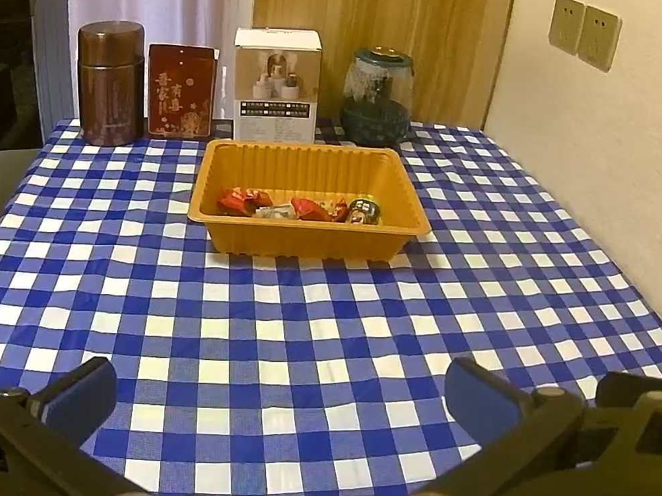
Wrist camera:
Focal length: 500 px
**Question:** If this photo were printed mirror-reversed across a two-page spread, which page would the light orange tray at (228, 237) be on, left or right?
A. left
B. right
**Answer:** B.

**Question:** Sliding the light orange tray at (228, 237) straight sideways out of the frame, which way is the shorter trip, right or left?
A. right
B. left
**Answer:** B.

